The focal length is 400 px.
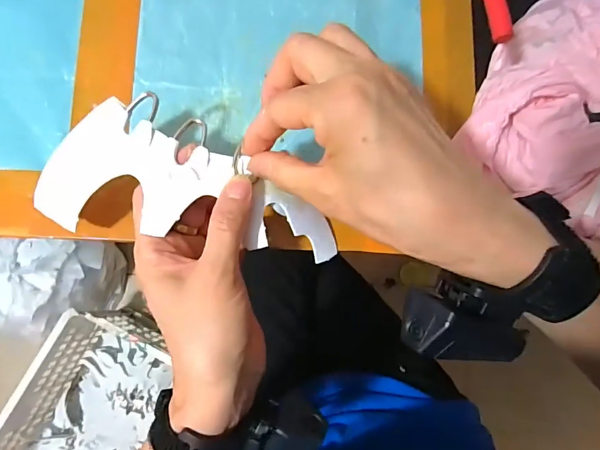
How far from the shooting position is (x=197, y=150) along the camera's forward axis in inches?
9.25

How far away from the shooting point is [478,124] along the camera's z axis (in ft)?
0.95

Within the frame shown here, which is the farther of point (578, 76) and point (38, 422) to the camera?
point (38, 422)

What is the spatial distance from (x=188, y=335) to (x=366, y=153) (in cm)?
13.0

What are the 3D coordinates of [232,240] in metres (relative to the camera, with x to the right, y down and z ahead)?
(-0.037, 0.008, 0.220)

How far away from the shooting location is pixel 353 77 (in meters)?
0.17

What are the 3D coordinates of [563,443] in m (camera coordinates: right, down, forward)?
(0.560, 0.464, 0.856)

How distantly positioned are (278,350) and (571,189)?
29.7cm

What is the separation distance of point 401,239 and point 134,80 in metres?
0.24

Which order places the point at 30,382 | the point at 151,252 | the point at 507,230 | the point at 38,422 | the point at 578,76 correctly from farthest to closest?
1. the point at 38,422
2. the point at 30,382
3. the point at 578,76
4. the point at 151,252
5. the point at 507,230

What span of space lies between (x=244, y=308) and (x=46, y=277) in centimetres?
76.1

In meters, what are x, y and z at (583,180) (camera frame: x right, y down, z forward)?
(0.208, -0.032, 0.296)

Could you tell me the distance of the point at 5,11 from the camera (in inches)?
11.99

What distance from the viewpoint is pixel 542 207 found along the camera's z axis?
20.6 cm

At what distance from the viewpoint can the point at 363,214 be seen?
184mm

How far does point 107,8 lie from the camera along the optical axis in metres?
0.31

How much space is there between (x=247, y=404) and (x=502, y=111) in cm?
25.5

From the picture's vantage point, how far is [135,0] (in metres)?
0.32

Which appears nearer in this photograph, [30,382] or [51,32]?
[51,32]

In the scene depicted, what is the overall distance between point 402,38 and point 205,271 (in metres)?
0.24

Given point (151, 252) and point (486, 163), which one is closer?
point (151, 252)

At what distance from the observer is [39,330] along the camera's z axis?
0.82m

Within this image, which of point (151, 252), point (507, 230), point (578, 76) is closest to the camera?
point (507, 230)
